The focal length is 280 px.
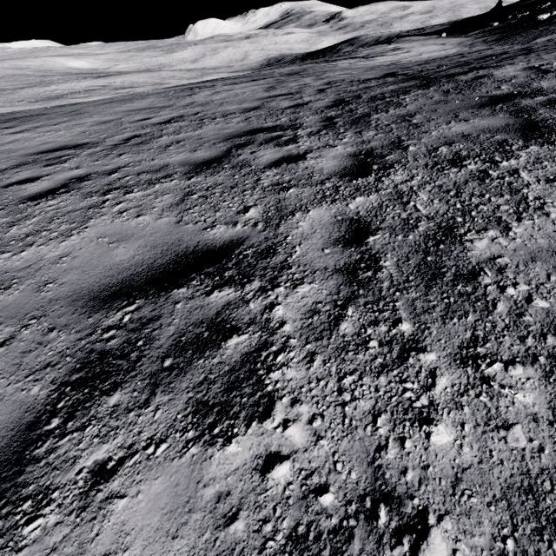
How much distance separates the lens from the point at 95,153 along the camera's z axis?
522cm

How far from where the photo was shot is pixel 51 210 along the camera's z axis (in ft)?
10.8

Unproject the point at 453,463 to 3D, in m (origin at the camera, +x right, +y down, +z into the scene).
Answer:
(0.66, 0.69, 1.04)

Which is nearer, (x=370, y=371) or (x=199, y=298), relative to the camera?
(x=370, y=371)

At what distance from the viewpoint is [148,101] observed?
10.0 m

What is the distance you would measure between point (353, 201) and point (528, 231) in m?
1.32

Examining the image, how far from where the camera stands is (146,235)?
258cm

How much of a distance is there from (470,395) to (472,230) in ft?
4.48

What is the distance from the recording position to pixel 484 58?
32.9 ft

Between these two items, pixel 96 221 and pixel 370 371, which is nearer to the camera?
pixel 370 371

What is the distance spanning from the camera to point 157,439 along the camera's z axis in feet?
4.00

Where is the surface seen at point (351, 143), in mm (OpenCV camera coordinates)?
(1058, -1935, 4008)

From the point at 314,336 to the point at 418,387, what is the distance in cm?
54

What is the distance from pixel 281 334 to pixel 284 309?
19 cm

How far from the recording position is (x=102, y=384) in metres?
1.45

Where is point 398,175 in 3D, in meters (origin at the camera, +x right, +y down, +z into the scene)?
(1.28, -1.10, 2.97)

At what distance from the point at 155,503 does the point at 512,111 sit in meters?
5.84

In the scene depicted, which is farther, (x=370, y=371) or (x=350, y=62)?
(x=350, y=62)

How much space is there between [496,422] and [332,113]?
609cm

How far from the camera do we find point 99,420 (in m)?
1.31

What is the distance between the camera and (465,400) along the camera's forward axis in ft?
3.94

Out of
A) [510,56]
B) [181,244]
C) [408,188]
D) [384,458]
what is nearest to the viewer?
[384,458]

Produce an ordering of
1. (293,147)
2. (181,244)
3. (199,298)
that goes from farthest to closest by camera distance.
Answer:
(293,147), (181,244), (199,298)
